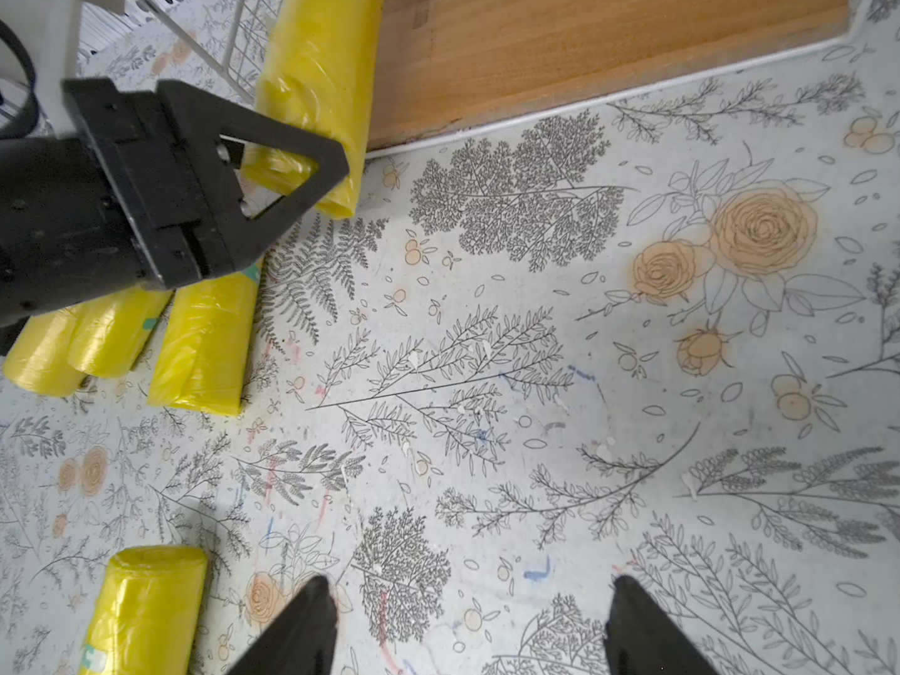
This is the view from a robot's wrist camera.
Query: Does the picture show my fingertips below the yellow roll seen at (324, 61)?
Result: yes
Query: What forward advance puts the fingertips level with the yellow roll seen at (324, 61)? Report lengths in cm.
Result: 19.8 centimeters
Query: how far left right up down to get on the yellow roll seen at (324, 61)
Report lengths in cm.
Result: left 7.8 centimeters and up 11.9 centimeters
